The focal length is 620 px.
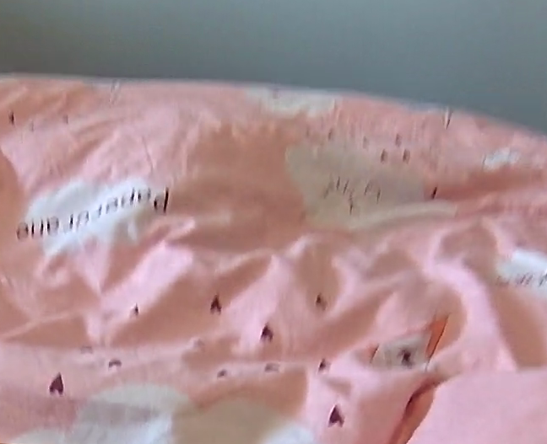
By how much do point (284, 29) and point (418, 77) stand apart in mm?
427

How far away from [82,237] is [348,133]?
1.575ft

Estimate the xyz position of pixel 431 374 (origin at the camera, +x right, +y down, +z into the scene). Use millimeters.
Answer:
(125, 113, 472)

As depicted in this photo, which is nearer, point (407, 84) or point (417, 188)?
point (417, 188)

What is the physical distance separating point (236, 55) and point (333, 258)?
1379mm

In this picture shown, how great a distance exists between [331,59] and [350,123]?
3.120 feet

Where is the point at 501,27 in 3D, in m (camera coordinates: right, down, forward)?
(0.717, -0.629, 1.824)

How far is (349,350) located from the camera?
0.532 m

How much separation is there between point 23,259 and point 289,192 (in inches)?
12.77

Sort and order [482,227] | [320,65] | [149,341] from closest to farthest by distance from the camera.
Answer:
1. [149,341]
2. [482,227]
3. [320,65]

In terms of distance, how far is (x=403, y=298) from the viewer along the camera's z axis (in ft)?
1.941

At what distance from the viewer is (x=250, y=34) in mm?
1882

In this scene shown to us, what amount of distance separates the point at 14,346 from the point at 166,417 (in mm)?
132

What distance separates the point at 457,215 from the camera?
0.824 meters

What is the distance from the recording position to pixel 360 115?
3.485 ft

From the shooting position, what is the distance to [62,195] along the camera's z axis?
676 mm

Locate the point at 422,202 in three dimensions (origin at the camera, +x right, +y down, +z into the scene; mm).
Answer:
(203, -32, 852)

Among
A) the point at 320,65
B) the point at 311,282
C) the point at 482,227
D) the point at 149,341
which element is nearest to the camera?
the point at 149,341

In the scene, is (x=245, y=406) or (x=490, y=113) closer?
(x=245, y=406)

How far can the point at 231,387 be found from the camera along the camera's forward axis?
419 millimetres

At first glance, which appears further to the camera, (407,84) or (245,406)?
(407,84)

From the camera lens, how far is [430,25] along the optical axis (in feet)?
6.061

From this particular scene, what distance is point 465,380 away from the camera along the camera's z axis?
0.445 meters
